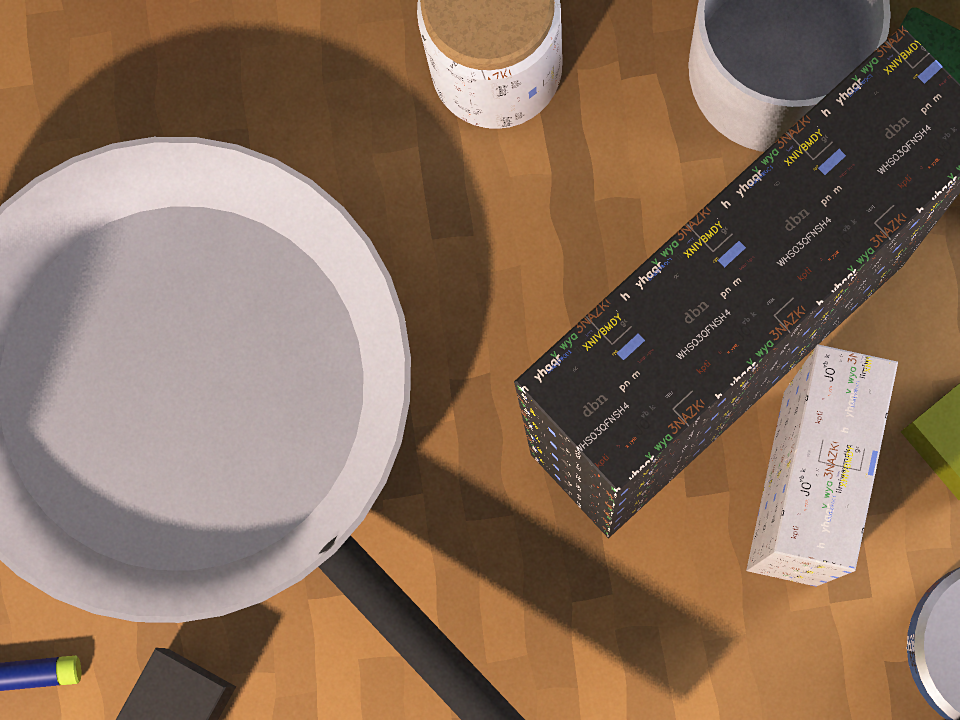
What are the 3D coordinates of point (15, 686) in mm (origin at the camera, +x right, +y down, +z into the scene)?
(-230, 162, 1164)

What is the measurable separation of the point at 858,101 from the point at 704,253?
8.3 cm

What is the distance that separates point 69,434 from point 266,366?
0.345 feet

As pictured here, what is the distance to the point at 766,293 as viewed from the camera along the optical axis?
88.9cm

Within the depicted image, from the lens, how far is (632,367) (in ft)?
2.91

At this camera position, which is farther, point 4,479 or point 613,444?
point 4,479

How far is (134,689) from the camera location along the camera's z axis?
44.77 inches

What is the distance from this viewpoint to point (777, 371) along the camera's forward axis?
3.537ft

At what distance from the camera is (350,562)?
1.13 m

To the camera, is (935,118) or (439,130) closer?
(935,118)

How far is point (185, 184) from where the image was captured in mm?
1188

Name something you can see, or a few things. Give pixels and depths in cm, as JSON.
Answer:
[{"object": "box", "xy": [822, 467], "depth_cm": 100.3}]

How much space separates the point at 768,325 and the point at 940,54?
33.2 cm

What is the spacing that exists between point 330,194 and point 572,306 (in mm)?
137

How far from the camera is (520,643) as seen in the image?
1168 millimetres

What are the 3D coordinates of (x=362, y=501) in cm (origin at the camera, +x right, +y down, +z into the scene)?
(-5.7, 6.9, 114.0)

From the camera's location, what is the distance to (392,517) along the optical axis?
117.9 cm
